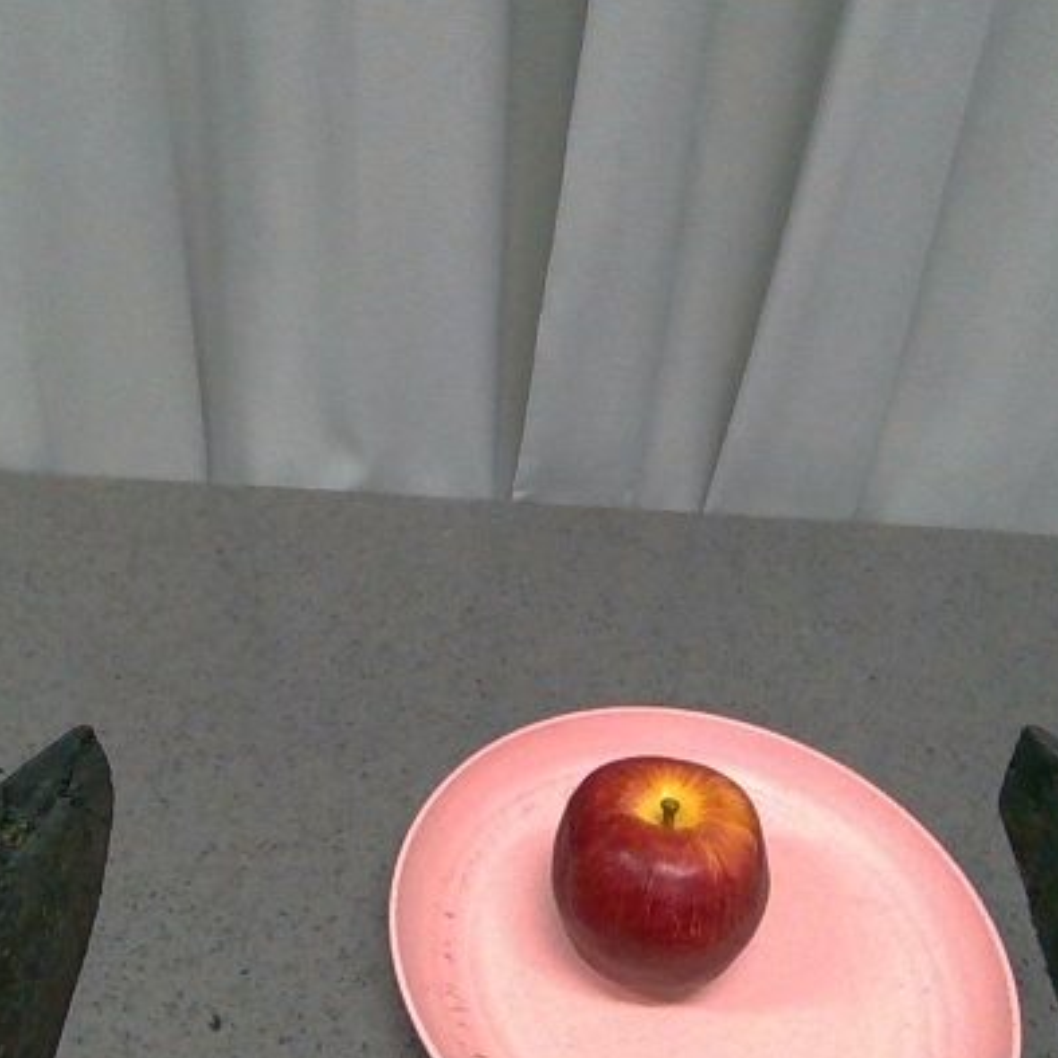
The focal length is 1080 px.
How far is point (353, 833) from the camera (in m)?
0.46
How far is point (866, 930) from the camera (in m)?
0.42
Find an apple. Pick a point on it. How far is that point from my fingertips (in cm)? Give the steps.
Where the fingertips would meet: pixel (555, 761), depth ≈ 10.2 cm
Apple: pixel (659, 874), depth ≈ 35.5 cm
Forward = object depth - fingertip depth = 35.5 - 10.2 = 25.3 cm
Right of the fingertips ≈ 6.0 cm
Down from the fingertips ≈ 8.4 cm
Straight-line distance = √(forward² + right² + down²) = √(25.3² + 6.0² + 8.4²) = 27.3 cm
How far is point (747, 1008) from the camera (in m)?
0.39
